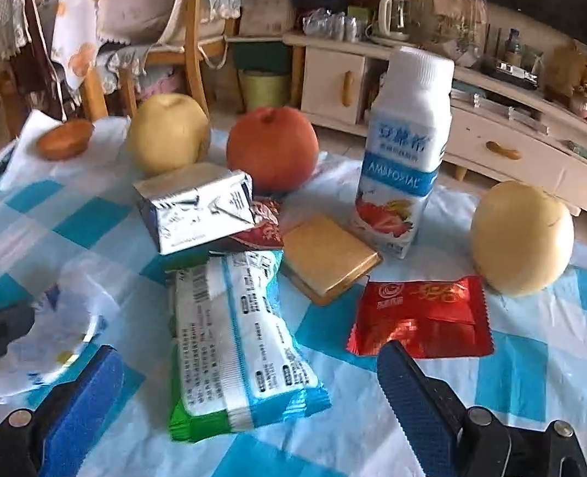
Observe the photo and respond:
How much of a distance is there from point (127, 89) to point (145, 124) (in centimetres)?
136.4

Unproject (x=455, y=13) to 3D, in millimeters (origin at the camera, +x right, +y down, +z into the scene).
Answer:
(591, -778, 877)

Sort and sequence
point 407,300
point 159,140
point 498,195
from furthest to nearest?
point 159,140 → point 498,195 → point 407,300

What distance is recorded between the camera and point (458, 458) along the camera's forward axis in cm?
6.0

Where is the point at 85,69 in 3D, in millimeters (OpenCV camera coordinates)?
(-816, -710, 1051)

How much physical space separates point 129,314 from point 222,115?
156.1 cm

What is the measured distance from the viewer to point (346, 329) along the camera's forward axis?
18.3cm

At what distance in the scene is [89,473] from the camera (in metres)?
0.10

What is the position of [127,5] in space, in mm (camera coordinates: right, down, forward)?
(-637, -980, 1015)

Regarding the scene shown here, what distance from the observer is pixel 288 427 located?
5.46 inches

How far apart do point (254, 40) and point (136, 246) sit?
53.15 inches

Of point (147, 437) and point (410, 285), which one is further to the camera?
point (410, 285)

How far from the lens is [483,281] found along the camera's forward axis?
21.5cm

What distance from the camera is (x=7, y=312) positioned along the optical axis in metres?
0.10

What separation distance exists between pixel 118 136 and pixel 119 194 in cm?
14.8

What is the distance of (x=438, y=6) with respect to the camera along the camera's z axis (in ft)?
2.93

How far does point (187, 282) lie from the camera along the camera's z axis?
178 mm

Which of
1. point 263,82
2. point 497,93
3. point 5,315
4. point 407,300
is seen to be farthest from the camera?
point 263,82

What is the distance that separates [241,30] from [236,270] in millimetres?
1506

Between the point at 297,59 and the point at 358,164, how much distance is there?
1.10m

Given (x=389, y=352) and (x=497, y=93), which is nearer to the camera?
(x=389, y=352)

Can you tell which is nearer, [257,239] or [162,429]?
[162,429]

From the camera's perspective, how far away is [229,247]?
8.21 inches
